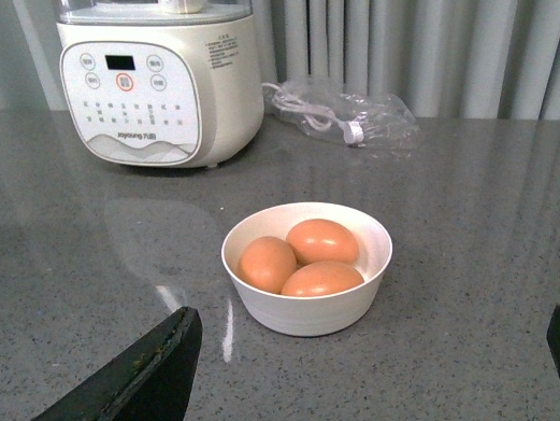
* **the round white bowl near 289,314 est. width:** 11 centimetres.
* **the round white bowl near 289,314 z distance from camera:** 27 centimetres.
